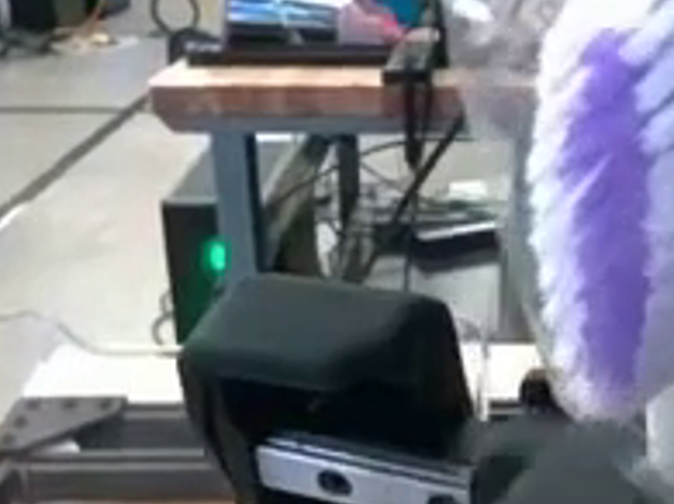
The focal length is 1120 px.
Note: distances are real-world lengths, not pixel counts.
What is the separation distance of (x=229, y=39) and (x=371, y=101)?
1.129 feet

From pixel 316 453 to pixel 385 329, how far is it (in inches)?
1.04

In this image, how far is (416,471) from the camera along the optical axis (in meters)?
0.192

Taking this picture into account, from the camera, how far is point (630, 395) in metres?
0.072

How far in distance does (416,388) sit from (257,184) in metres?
1.576

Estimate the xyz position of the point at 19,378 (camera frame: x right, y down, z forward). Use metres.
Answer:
(-0.173, 0.071, 0.674)

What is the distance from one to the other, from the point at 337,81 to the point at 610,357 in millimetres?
1599

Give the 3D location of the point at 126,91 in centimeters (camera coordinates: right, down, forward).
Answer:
(-90.6, -71.8, 532.6)

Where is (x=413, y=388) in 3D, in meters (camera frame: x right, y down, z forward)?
(0.013, 0.023, 0.188)

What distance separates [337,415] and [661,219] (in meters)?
0.129

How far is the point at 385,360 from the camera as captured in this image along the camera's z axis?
18.5 cm

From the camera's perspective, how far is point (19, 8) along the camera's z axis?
5.974 m

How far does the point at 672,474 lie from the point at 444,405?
115mm

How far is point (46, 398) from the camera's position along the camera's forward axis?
27.60 inches

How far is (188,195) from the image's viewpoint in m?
2.301

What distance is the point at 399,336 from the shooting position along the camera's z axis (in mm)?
186

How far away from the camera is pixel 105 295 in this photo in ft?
10.703

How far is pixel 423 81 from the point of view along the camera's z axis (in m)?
1.587
